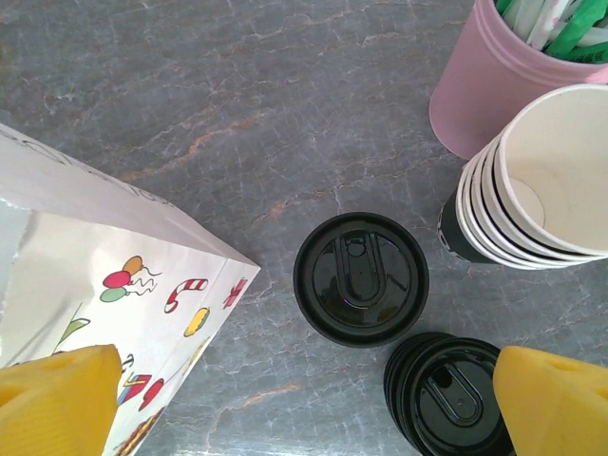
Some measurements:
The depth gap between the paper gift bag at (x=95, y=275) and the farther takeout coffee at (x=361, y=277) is 0.099 metres.
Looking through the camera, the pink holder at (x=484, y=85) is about 0.263 metres away.
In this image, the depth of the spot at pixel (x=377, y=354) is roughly 0.340 metres.
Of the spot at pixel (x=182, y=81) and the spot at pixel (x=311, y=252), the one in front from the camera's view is the spot at pixel (x=311, y=252).
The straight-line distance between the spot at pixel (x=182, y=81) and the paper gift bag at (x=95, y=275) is 0.332 metres.
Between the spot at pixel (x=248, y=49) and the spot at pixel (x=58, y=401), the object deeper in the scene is the spot at pixel (x=248, y=49).
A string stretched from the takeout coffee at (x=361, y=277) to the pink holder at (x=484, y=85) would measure 0.164 metres.
